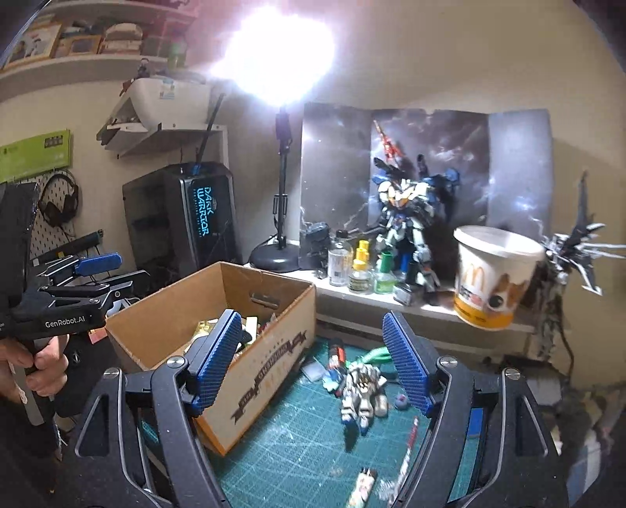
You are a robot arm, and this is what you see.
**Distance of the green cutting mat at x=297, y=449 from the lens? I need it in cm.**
27.2 centimeters

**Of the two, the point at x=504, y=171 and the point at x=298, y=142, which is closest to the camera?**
the point at x=504, y=171

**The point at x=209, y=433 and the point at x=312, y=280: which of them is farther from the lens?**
the point at x=312, y=280

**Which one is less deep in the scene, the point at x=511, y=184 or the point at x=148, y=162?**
the point at x=511, y=184

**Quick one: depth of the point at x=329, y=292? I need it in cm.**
48.1 centimeters

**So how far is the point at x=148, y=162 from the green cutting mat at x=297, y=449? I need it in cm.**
116.7 centimeters

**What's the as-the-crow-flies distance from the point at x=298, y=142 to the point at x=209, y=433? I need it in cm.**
63.7 centimeters

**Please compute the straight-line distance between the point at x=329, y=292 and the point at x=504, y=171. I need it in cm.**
45.5 centimeters

